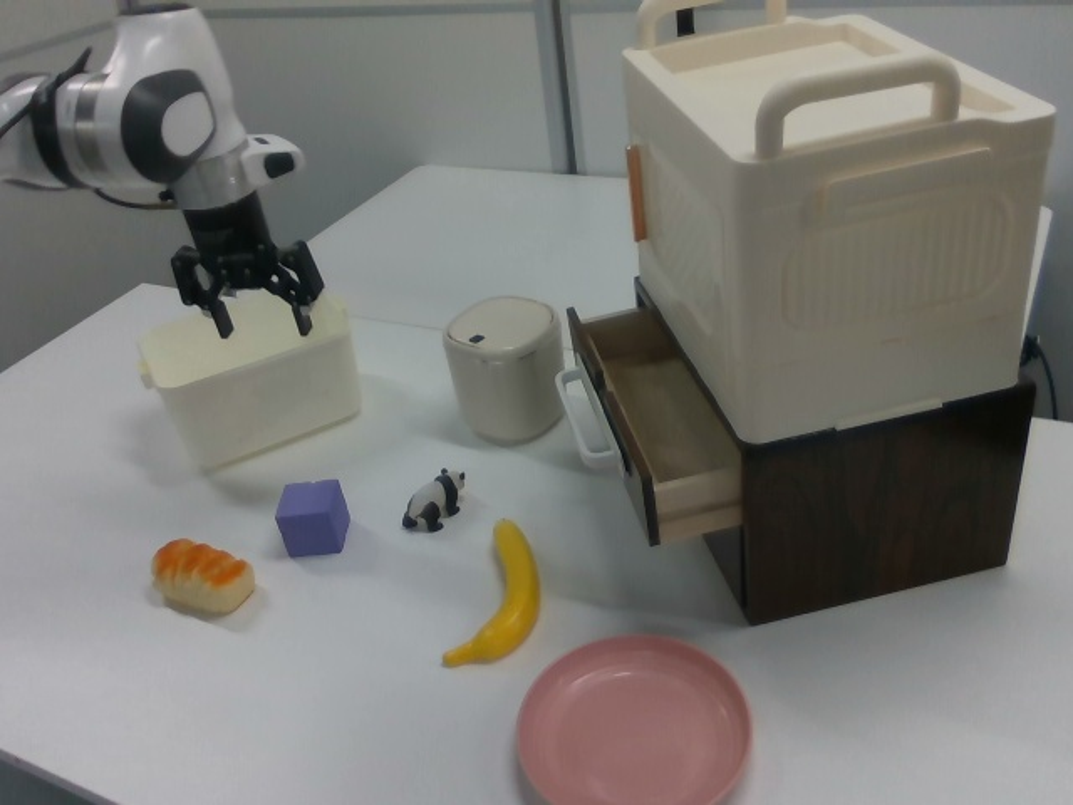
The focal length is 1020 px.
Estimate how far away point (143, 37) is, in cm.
87.4
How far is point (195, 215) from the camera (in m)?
1.000
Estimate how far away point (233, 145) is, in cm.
96.6
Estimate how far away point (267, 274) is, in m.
1.055
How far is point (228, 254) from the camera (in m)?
1.015
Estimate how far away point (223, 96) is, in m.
0.943
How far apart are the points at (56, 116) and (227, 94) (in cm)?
15.7
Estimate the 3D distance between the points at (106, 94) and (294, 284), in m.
0.287
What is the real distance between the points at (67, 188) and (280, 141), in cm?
21.0
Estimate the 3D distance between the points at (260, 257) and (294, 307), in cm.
6.5
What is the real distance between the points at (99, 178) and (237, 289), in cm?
22.4
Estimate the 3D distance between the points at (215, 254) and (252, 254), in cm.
3.9
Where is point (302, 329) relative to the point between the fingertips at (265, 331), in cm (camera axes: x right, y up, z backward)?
4.6, 0.0, 2.3
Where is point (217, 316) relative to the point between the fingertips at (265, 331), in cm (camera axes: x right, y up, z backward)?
-4.8, 1.5, 1.6
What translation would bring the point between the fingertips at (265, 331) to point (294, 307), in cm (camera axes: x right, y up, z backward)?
4.0, 2.2, 3.8
